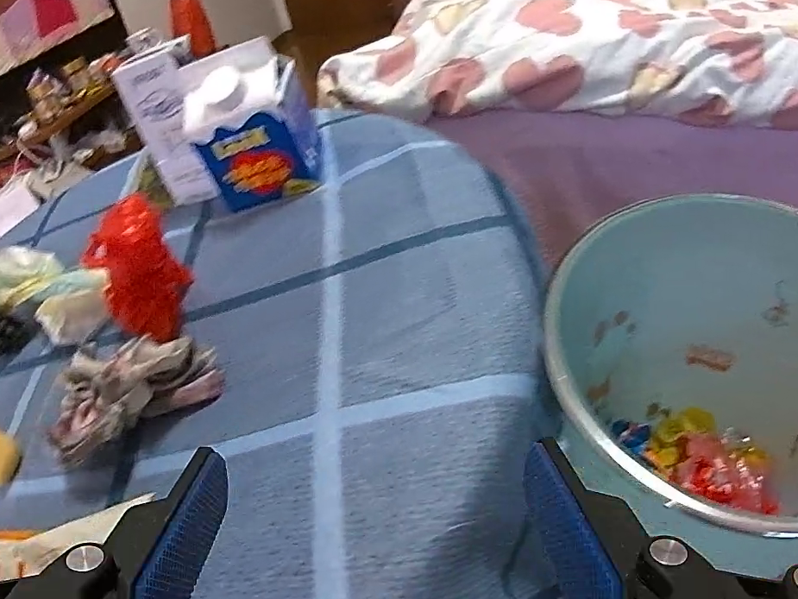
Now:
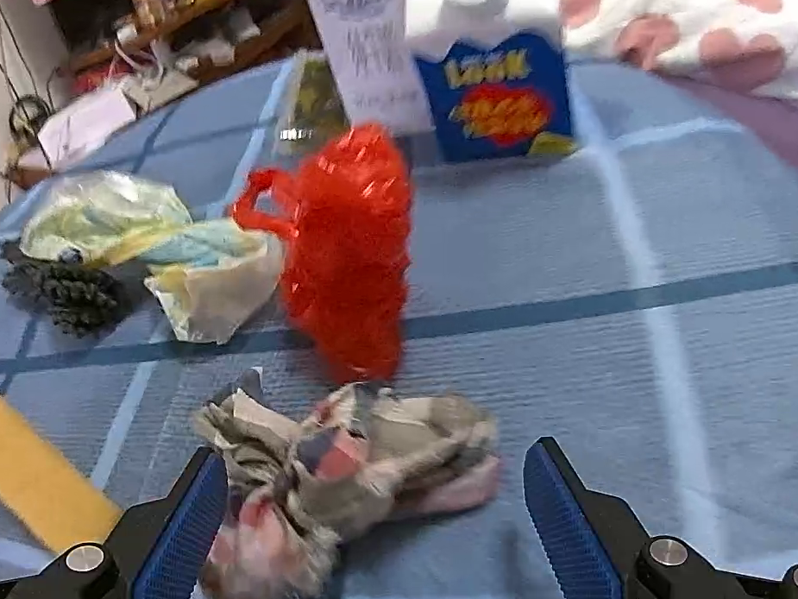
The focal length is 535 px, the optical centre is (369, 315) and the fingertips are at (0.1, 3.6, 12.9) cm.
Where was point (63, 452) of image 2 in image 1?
out of view
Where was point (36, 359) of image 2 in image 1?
out of view
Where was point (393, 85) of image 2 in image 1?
[194, 163]
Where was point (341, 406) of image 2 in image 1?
[126, 351]
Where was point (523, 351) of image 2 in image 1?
[250, 316]
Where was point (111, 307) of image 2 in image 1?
[17, 336]
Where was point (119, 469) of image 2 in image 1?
[22, 426]
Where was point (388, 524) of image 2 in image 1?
[160, 416]
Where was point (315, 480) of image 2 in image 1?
[104, 383]
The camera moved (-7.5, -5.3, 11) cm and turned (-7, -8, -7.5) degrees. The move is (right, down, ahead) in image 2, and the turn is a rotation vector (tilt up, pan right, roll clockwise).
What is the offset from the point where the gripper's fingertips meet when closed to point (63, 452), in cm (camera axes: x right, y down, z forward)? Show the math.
Same point in image 1: out of view, so can't triangulate
Depth ≈ 20.1 cm
Right of the camera ≈ -13.5 cm
Down from the camera ≈ 6.0 cm
Offset = (right, down, depth) - fingertips = (-13.5, 6.0, 20.1) - (0.1, 3.6, 12.9) = (-13.6, 2.4, 7.2) cm
Between the fingers? no
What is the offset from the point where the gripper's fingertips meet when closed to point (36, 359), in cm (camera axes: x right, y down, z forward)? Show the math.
Same point in image 1: out of view, so can't triangulate
Depth ≈ 25.1 cm
Right of the camera ≈ -18.3 cm
Down from the camera ≈ 2.4 cm
Offset = (right, down, depth) - fingertips = (-18.3, 2.4, 25.1) - (0.1, 3.6, 12.9) = (-18.4, -1.2, 12.2) cm
Between the fingers? no
